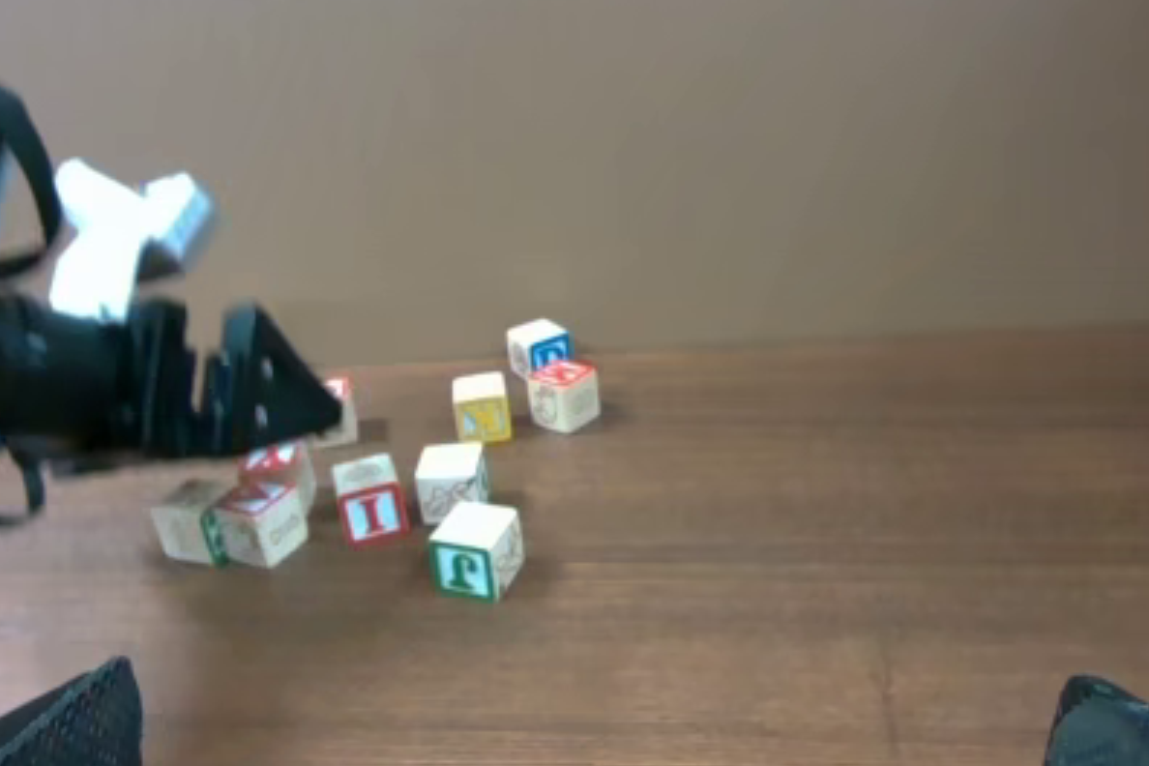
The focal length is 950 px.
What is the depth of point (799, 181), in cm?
58.5
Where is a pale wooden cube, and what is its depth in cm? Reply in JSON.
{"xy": [561, 387], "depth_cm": 53.2}
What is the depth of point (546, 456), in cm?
51.7
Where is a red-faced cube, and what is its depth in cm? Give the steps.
Pixel: (375, 517)
Opposite edges: (361, 458), (380, 537)
Size in the image = √((380 − 361)² + (537 − 458)²) = 81 px
True size ≈ 4.0 cm
Distance from the camera = focal length × true size / size in the image = 950 × 4.0 / 81 = 46.9 cm
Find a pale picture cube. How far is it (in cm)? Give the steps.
Pixel: (477, 546)
Opposite edges: (477, 503), (477, 599)
Size in the image = 599 − 503 = 96 px
True size ≈ 4.1 cm
Distance from the camera = focal length × true size / size in the image = 950 × 4.1 / 96 = 40.6 cm
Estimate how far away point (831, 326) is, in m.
0.624
